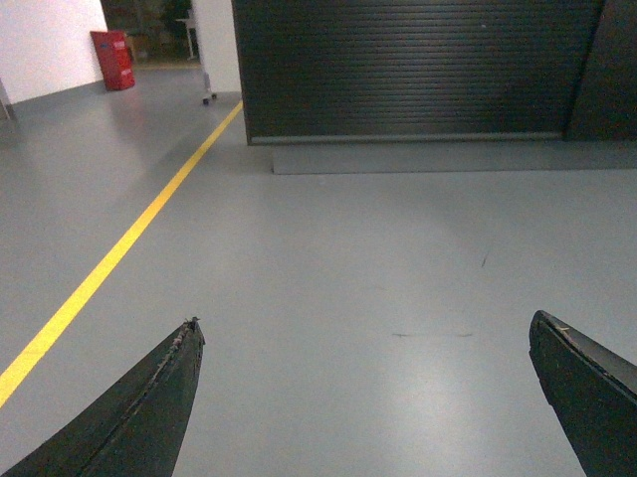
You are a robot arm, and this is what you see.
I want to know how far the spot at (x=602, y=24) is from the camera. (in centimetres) 139.3 cm
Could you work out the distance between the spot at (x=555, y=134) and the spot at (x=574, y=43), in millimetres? 334 mm
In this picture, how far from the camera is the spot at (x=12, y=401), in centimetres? 76.9 cm
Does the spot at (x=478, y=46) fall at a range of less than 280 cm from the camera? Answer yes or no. Yes
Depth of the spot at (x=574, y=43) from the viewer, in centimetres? 144.7 cm
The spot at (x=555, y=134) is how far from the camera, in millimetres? 1619 mm
